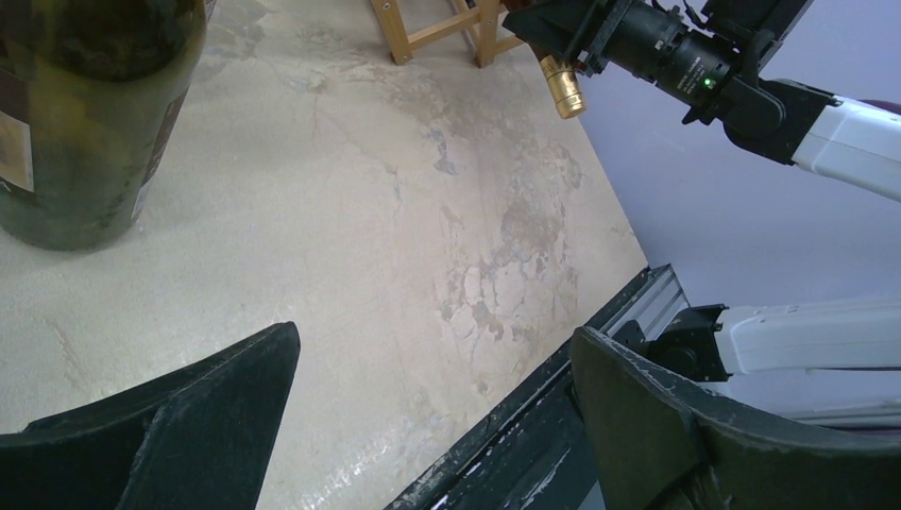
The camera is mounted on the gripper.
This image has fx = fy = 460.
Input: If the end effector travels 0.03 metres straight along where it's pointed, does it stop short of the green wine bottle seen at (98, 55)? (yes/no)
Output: yes
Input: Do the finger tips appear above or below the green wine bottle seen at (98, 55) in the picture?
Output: The finger tips appear below the green wine bottle seen at (98, 55) in the picture.
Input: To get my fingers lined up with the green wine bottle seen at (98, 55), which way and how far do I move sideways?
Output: It comes to 0.108 metres left.
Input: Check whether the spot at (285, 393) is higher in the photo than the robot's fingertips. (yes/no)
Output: No.
